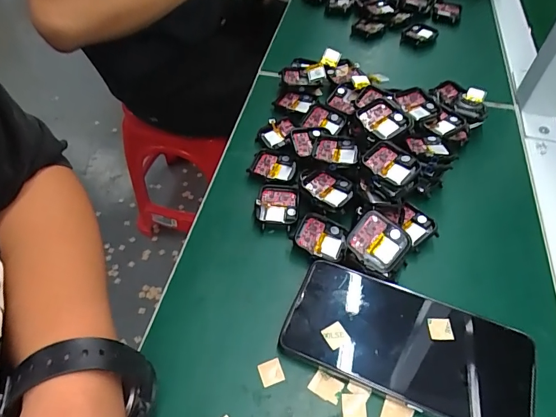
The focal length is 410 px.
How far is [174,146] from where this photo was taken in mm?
906

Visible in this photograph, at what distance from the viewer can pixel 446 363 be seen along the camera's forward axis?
0.270m

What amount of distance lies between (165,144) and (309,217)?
0.644m

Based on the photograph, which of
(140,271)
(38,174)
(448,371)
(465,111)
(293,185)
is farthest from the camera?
(140,271)

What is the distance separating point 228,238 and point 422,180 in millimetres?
179

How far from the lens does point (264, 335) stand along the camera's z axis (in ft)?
0.980

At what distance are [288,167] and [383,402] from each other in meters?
0.214

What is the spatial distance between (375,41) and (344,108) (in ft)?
0.588

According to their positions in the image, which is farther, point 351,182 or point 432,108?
point 432,108

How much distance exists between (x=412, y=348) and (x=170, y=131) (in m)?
0.718

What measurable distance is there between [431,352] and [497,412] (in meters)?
0.049

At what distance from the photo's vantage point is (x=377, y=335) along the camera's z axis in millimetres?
285

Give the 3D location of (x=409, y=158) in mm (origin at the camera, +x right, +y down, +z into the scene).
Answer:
(110, -41, 339)

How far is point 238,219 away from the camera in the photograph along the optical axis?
1.187 ft

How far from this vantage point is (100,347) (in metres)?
0.222

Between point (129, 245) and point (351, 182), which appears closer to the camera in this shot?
point (351, 182)

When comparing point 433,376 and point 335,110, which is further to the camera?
point 335,110

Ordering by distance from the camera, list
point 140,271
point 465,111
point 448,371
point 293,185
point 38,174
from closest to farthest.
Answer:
point 448,371, point 38,174, point 293,185, point 465,111, point 140,271

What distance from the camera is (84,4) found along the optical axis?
1.665ft

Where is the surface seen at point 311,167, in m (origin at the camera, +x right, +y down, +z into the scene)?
(0.030, -0.037, 0.364)

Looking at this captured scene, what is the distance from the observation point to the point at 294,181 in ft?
1.221

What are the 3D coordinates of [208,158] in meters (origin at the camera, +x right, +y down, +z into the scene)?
(-0.155, -0.111, 0.913)

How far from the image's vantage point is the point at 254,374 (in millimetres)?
281
